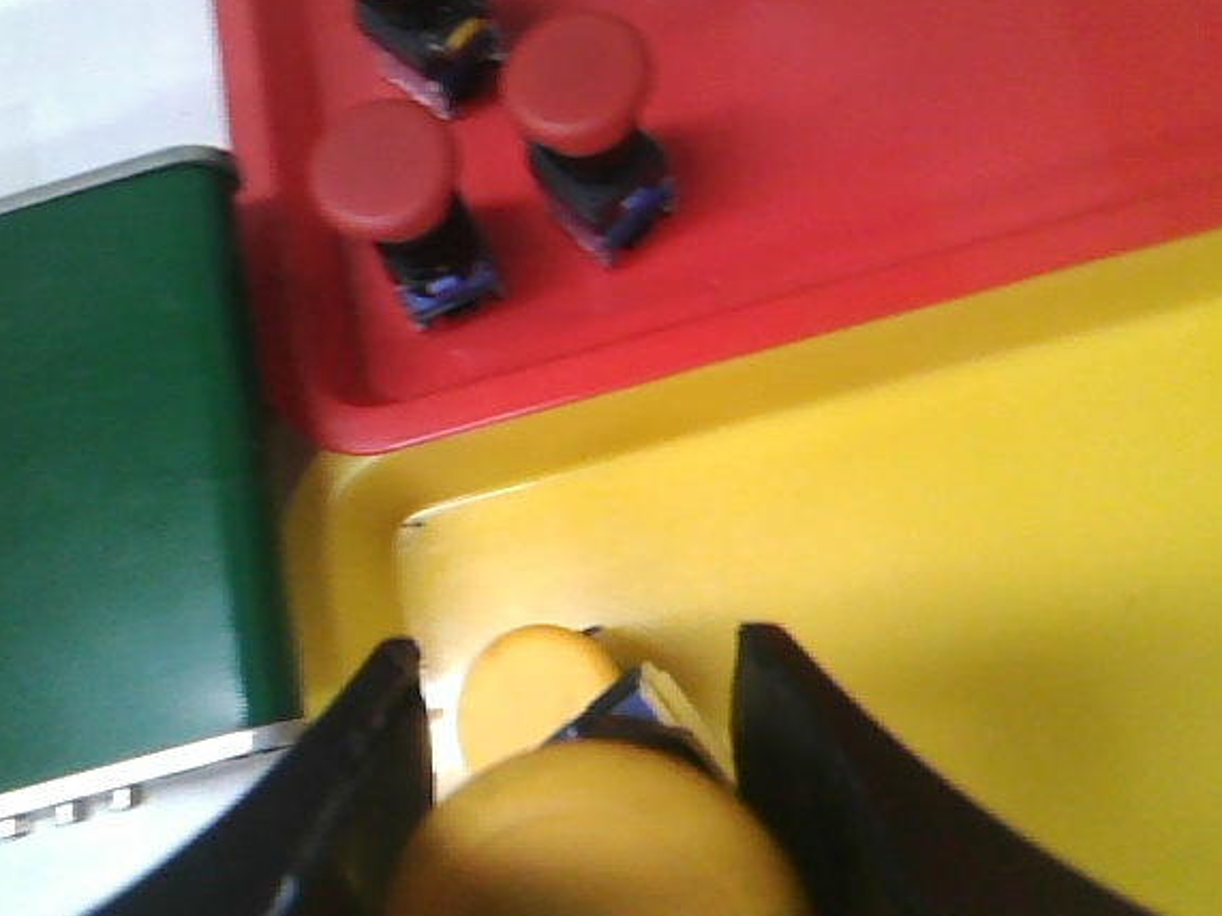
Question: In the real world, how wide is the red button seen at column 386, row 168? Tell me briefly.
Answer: I'd put it at 3.7 cm.

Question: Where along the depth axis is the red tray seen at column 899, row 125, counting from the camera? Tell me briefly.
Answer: Depth: 33.3 cm.

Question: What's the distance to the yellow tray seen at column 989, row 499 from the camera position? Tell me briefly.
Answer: It's 30.0 cm away.

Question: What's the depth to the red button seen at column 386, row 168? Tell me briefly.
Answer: The depth is 26.3 cm.

